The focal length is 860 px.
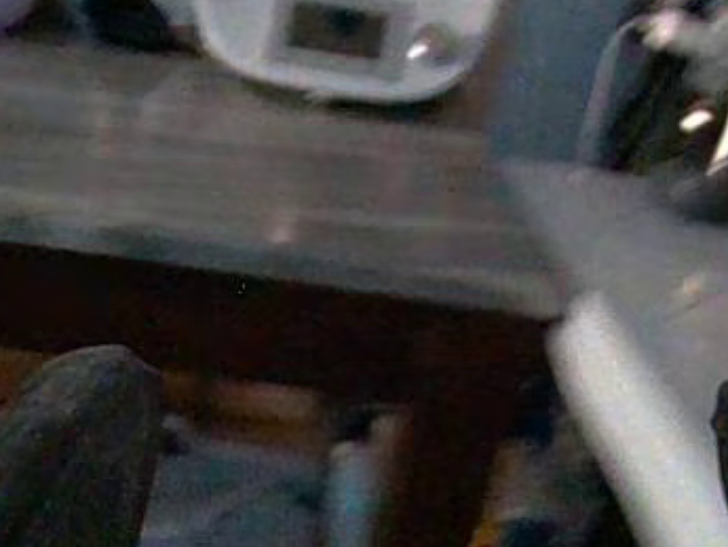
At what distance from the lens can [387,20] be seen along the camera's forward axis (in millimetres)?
780

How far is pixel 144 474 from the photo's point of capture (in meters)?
0.093

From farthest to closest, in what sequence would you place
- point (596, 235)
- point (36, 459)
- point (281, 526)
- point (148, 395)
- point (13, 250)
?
point (281, 526), point (596, 235), point (13, 250), point (148, 395), point (36, 459)

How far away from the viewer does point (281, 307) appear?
16.90 inches

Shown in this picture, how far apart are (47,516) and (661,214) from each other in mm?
568

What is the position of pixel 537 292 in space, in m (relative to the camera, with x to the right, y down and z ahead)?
(0.084, 0.010, 0.421)

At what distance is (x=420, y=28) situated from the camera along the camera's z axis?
777 millimetres

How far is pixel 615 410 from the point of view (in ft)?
1.145

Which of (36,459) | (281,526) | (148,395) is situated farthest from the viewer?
(281,526)

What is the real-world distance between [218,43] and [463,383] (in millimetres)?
449

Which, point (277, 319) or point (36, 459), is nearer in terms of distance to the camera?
point (36, 459)

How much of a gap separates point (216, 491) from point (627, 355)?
0.673 metres

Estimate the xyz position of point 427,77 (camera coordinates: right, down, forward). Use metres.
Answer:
(0.055, -0.170, 0.764)

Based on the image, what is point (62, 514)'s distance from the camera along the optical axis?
0.226 feet

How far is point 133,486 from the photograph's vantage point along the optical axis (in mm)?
89

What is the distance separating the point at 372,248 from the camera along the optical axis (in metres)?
0.439

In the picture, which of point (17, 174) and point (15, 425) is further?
point (17, 174)

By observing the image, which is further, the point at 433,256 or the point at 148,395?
the point at 433,256

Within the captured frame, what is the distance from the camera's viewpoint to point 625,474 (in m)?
0.320

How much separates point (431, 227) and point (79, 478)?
42.0cm

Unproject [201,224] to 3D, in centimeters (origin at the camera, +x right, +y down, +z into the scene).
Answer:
(-8.3, -2.4, 43.5)

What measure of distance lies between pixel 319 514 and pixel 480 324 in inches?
23.31

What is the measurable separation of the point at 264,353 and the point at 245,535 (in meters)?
0.523
